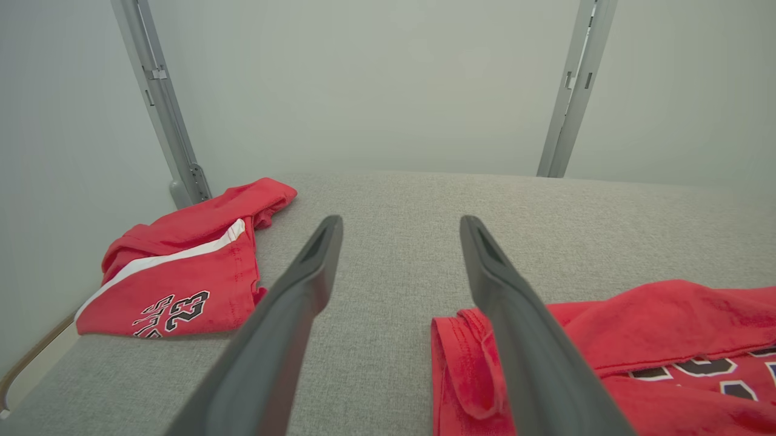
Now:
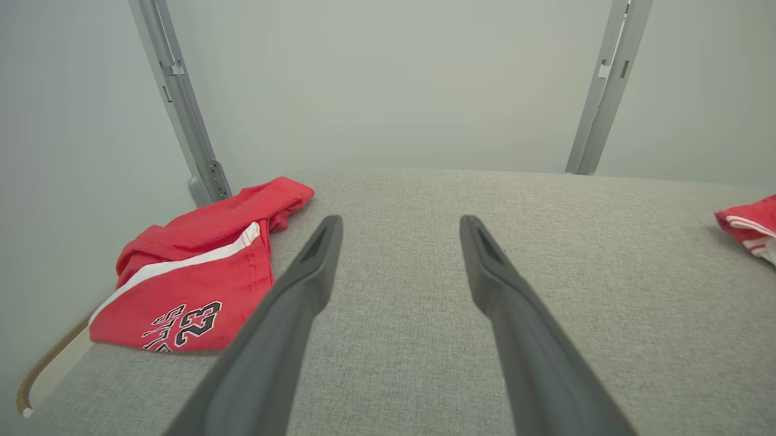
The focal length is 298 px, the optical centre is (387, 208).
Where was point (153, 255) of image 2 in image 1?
[141, 251]
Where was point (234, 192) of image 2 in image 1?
[216, 195]
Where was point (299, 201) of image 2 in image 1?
[283, 200]
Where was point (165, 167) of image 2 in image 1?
[146, 170]
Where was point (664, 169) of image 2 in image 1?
[626, 173]
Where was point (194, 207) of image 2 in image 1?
[176, 208]
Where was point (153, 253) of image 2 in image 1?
[140, 249]
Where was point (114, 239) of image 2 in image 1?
[94, 241]
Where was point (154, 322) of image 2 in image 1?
[143, 311]
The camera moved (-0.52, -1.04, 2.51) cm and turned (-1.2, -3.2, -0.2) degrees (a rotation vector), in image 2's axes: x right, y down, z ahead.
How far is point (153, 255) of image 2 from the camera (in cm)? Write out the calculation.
Same point in image 1: (141, 251)
Lens distortion: too large to triangulate
Estimated depth ≈ 29.4 cm
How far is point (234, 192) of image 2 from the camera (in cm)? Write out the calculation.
Same point in image 1: (216, 195)
Lens distortion: small
Corrected for the turn = (216, 195) rotated by (1.2, 3.2, 0.2) degrees = (237, 189)
Parallax in x = 237 - 234 = 3 px, too small to triangulate
Estimated depth ≈ 91.7 cm
